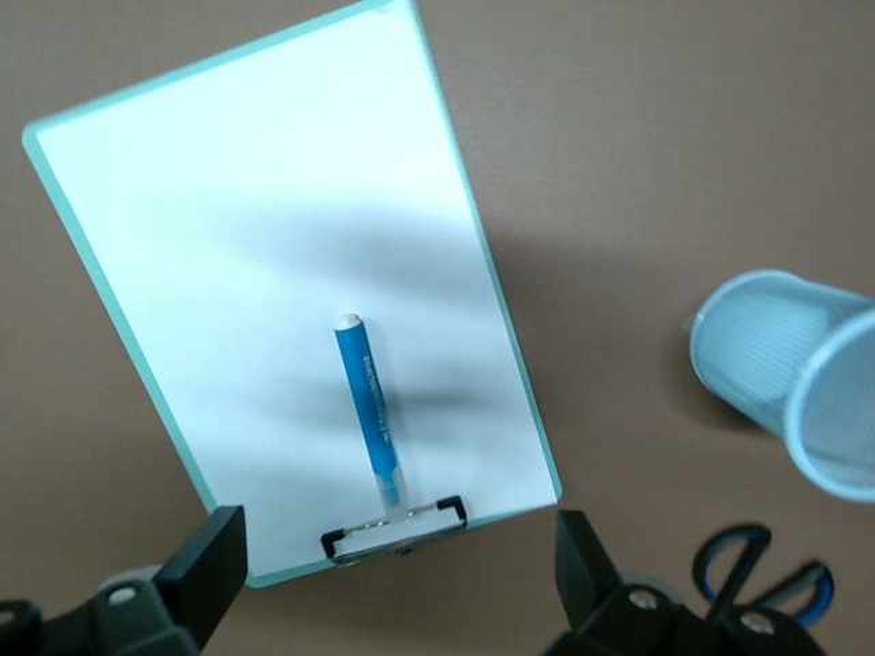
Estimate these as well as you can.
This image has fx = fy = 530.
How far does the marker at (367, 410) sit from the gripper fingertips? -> about 15.1 cm
